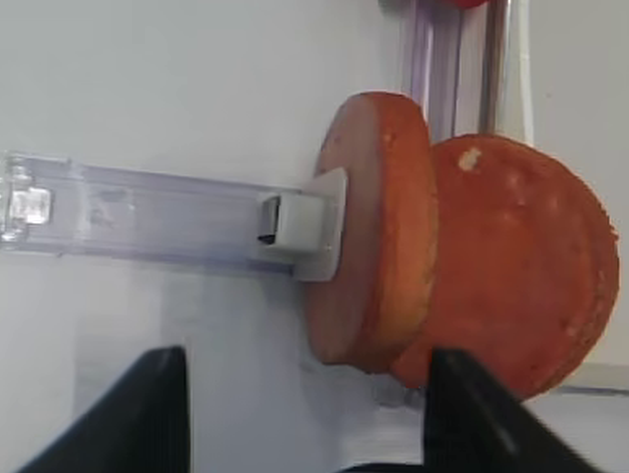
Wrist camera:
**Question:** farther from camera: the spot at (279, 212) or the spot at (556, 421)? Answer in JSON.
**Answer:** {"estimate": "spot at (556, 421)"}

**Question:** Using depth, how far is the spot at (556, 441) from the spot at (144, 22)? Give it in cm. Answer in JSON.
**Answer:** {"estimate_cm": 25.8}

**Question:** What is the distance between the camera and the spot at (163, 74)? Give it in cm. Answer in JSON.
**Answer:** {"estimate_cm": 30.8}

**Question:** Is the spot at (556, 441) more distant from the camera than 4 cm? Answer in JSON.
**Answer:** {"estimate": true}

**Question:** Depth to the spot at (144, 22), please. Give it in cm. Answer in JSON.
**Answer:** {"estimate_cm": 30.7}

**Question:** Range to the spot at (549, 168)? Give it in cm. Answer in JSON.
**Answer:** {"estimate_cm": 27.0}

